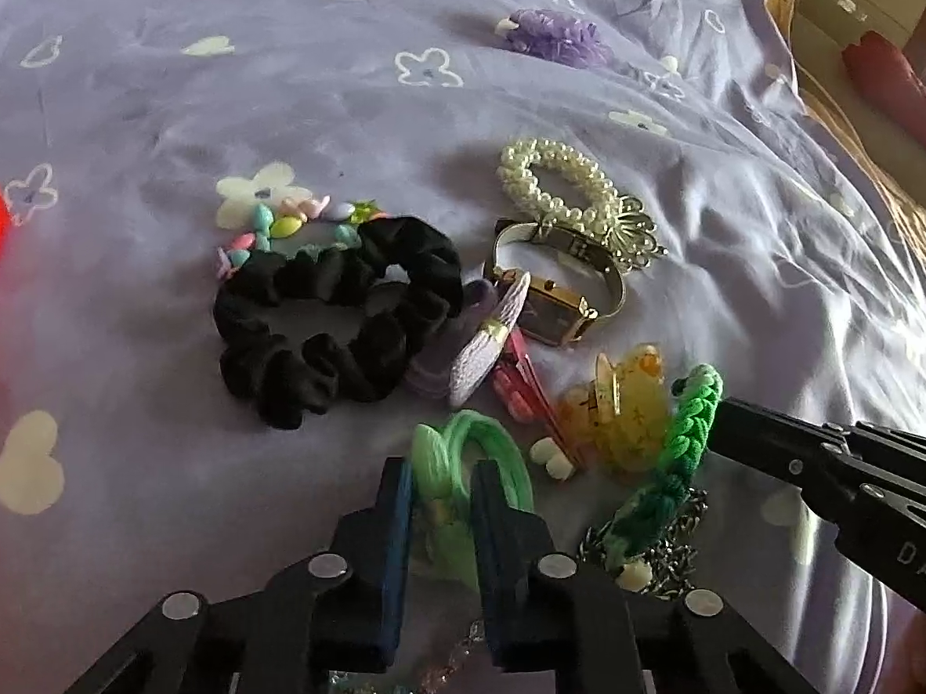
- How long is the black fabric scrunchie at (263, 371) in actual size (cm)? Digits only.
= 8.0
- Can I get the width of the black fabric scrunchie at (263, 371) (cm)? Digits only.
= 5.0
- Give me the direct distance from the black fabric scrunchie at (263, 371) to the lilac flowered bedspread at (150, 36). (in cm) Digits only.
= 28.6
- Which has the larger depth value, the lilac flowered bedspread at (150, 36) or the black fabric scrunchie at (263, 371)?
= lilac flowered bedspread
